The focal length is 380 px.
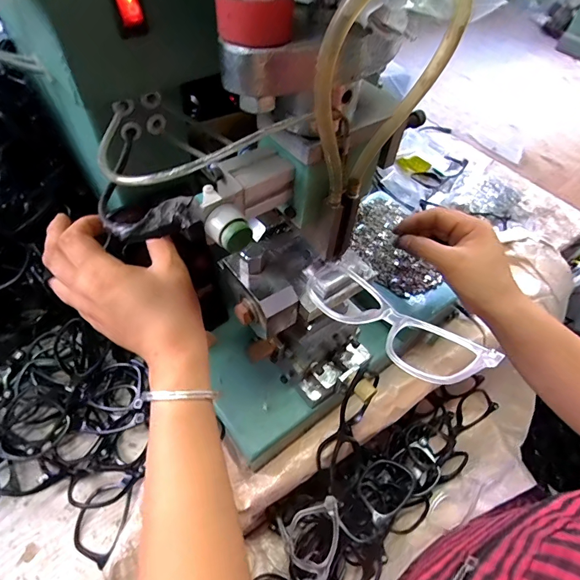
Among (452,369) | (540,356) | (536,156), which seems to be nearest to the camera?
(540,356)

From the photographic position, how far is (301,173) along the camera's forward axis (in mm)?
233

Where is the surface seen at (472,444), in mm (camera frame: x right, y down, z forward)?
(239, 202, 500)

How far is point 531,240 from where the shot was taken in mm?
541

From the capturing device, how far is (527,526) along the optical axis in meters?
0.245

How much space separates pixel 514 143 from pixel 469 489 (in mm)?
868

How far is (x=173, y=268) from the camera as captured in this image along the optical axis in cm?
29.0

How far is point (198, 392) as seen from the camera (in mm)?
273

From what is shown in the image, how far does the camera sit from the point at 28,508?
14.30 inches

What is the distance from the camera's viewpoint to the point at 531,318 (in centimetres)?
34.4

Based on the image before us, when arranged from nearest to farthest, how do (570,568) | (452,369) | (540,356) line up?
(570,568), (540,356), (452,369)

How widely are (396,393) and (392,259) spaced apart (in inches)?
6.34

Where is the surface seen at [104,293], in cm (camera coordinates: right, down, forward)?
(-13.1, 0.2, 27.0)

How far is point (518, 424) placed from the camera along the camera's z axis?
25.72 inches

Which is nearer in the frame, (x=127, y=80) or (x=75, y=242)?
(x=127, y=80)

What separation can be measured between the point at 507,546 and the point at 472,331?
0.284 metres

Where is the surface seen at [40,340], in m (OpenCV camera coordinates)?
(-0.284, 0.058, 0.435)

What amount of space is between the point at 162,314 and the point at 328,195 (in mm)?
143

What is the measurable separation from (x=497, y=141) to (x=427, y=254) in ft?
2.610

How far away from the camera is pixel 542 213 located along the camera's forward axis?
2.458ft

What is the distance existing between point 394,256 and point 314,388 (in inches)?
7.95

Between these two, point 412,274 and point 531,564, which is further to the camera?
point 412,274

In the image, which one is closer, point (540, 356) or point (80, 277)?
point (80, 277)
